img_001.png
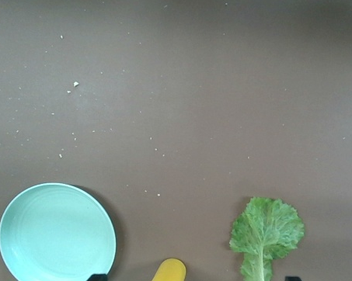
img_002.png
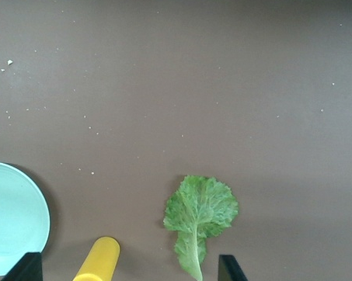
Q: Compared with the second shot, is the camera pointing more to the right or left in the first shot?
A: Left
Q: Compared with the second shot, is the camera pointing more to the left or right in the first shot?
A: Left
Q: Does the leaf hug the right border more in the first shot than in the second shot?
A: Yes
